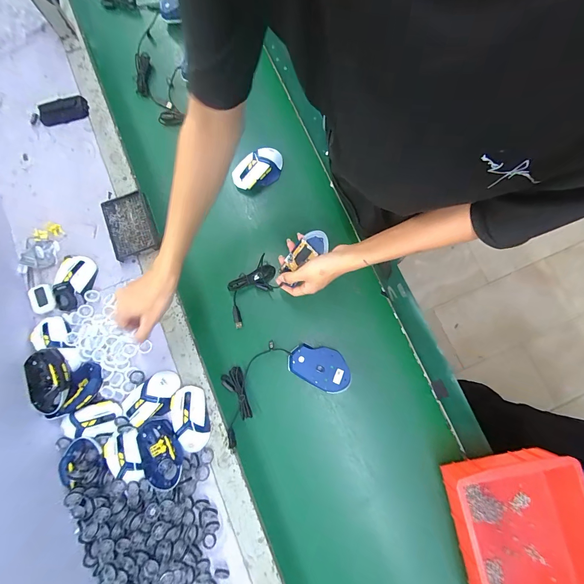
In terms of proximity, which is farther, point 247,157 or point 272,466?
point 247,157

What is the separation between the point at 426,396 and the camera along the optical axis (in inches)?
23.01

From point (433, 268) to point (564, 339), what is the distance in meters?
0.645

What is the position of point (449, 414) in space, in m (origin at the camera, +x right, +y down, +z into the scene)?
(0.306, 0.239, 0.572)

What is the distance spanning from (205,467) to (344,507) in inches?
10.77

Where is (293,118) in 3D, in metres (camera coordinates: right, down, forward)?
(0.003, -0.394, 0.669)

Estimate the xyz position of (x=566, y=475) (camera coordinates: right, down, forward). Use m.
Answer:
(0.458, 0.305, 0.491)

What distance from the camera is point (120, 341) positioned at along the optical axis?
590 mm

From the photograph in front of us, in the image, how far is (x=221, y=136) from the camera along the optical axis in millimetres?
399

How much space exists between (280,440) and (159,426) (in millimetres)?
232

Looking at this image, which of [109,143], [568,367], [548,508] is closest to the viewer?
[548,508]

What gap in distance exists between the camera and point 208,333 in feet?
1.912

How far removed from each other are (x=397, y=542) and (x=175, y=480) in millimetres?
424

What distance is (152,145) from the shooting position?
0.684 metres

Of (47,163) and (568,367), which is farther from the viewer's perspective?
(568,367)

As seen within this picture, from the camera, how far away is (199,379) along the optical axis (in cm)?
59.0

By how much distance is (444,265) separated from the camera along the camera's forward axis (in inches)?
54.08

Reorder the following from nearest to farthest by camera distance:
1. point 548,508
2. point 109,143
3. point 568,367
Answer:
point 548,508 < point 109,143 < point 568,367

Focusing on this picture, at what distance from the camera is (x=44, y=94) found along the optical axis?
69.8 cm

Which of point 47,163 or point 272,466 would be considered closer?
point 272,466

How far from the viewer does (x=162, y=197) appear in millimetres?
665

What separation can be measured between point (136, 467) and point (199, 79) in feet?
2.068

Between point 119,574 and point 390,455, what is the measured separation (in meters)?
0.517
